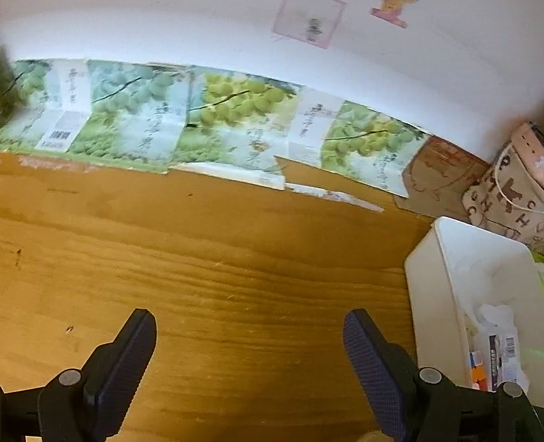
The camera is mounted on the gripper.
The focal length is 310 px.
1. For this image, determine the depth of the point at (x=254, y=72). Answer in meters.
0.371 m.
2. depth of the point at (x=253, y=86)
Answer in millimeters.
389 mm.
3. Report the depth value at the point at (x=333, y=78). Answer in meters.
0.376 m.
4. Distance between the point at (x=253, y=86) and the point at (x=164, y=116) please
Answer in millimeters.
140 mm.
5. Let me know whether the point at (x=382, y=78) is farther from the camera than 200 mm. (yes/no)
Yes.
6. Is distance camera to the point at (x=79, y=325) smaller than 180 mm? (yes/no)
No.
